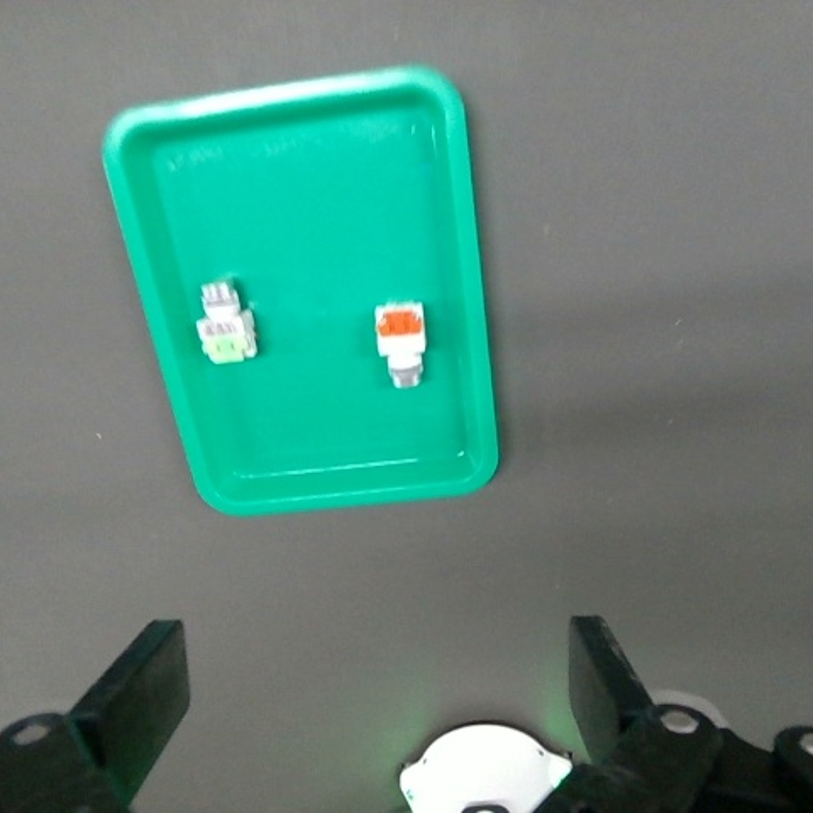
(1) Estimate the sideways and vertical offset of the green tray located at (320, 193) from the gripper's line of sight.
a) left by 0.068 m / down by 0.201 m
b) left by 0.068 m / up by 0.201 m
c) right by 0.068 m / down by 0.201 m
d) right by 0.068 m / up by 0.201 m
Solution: b)
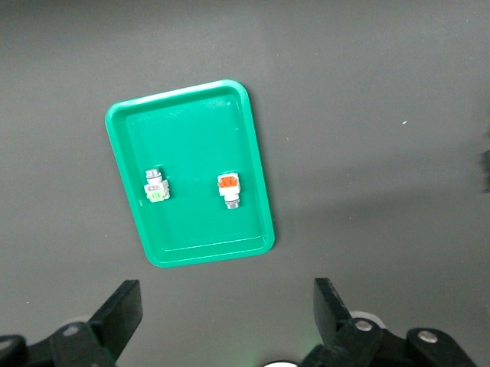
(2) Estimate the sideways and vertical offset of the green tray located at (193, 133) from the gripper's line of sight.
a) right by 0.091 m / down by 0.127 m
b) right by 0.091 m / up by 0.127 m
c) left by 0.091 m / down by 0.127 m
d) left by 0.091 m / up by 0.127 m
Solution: d)
